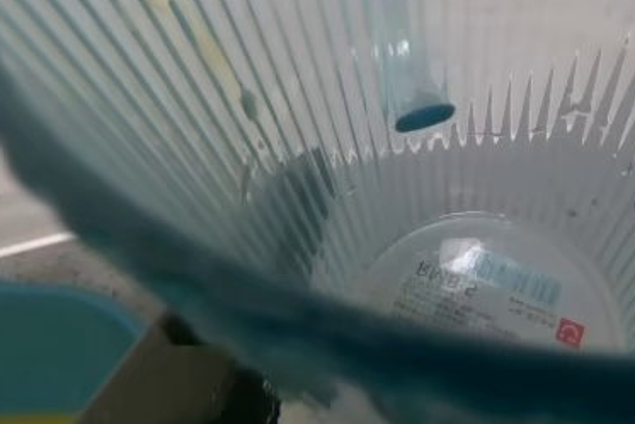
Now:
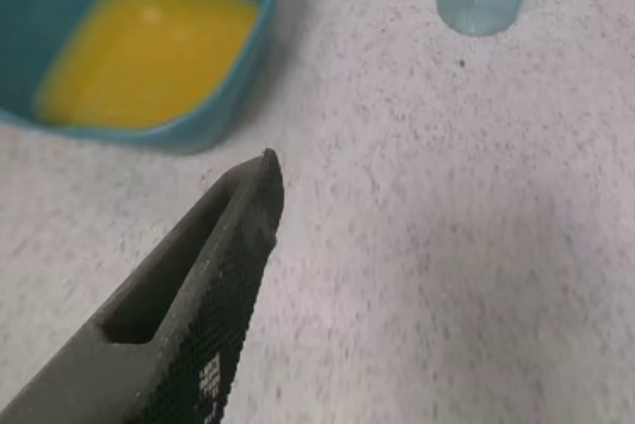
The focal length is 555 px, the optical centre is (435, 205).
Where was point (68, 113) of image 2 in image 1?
out of view
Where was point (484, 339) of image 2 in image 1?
out of view
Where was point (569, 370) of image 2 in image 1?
out of view
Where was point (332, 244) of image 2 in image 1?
out of view
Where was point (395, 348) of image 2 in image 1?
out of view
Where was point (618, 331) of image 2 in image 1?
out of view
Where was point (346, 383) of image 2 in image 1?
out of view
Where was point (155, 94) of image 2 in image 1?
out of view
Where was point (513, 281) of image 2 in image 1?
out of view
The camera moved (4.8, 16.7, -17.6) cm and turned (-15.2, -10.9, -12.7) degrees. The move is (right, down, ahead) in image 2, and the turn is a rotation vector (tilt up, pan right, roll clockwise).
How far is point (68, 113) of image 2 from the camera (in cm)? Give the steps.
Same point in image 1: out of view, so can't triangulate
Estimated depth ≈ 42.6 cm
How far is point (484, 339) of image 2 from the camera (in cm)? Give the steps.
Same point in image 1: out of view, so can't triangulate
Estimated depth ≈ 36.1 cm
